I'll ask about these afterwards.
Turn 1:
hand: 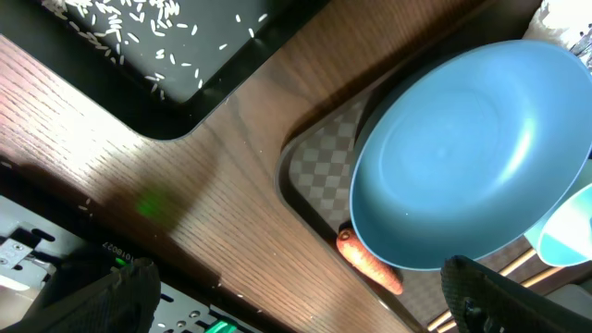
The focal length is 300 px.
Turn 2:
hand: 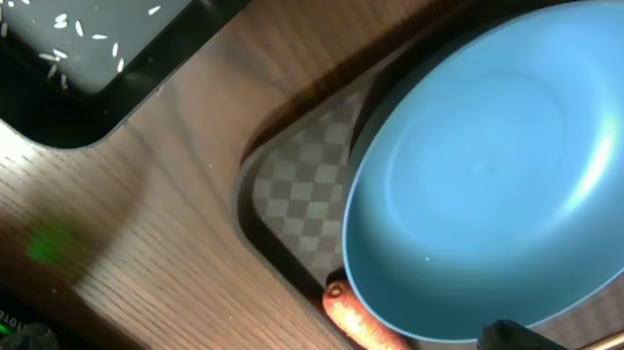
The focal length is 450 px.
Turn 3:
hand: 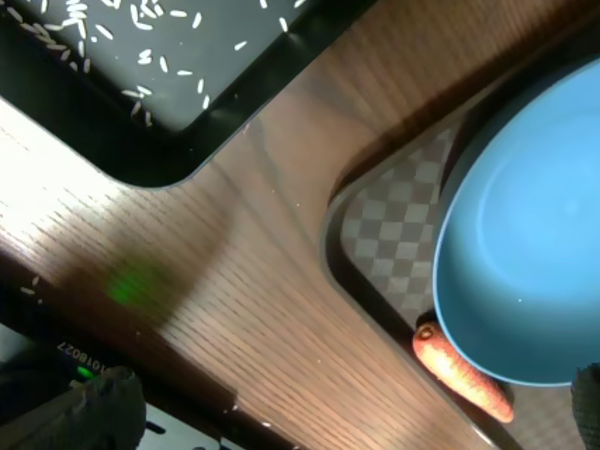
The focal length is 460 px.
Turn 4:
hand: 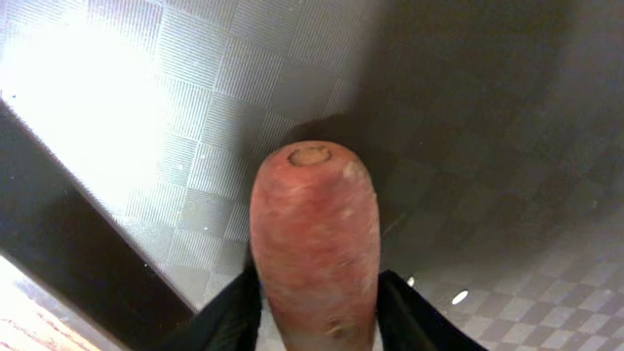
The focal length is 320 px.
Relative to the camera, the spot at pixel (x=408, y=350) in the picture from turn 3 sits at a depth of 290 mm.
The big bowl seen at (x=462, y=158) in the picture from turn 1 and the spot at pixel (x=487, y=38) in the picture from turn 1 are 104 mm apart.
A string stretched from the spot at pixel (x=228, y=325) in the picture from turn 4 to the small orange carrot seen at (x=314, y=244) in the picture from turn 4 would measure 28 mm.
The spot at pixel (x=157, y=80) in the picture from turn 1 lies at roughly 205 mm from the camera.
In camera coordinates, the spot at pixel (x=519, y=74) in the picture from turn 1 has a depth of 232 mm.
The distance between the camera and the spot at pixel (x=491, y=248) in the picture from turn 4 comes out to 106 mm.
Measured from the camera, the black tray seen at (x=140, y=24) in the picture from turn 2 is 192 mm away.
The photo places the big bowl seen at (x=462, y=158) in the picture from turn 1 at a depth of 279 mm.
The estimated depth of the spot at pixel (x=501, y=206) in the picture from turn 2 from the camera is 298 mm.
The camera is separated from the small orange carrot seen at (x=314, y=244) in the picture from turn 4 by 66 mm.
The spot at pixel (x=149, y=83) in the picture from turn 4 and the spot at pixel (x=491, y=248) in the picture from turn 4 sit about 111 mm from each other.
